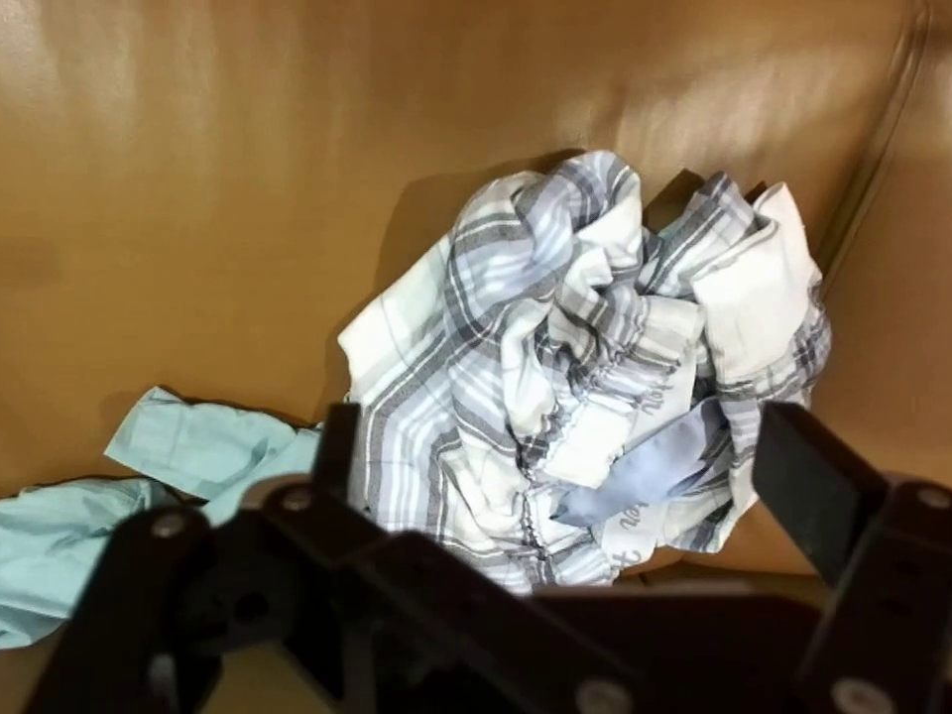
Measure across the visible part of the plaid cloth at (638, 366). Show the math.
Actual span: about 29.6 cm
Edge pixels: (351, 386), (827, 353)
Span in the image = sqrt((827 - 351)^2 + (386 - 353)^2) = 477 px
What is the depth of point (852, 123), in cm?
45.0
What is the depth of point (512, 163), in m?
0.403
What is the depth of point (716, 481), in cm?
46.3
